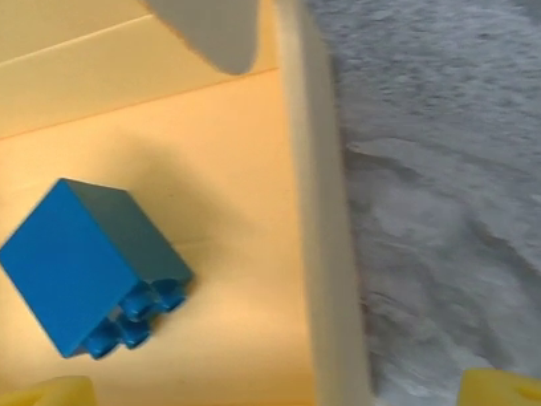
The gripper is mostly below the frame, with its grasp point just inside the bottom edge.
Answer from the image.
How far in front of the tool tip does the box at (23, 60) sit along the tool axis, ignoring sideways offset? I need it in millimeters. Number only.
68
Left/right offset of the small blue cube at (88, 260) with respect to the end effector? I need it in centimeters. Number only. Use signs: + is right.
-5.0
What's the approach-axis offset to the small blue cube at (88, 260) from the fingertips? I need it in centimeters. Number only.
4.9
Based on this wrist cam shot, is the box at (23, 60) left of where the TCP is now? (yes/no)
yes
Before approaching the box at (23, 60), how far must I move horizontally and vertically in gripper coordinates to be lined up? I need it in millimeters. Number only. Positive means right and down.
(-66, -48)
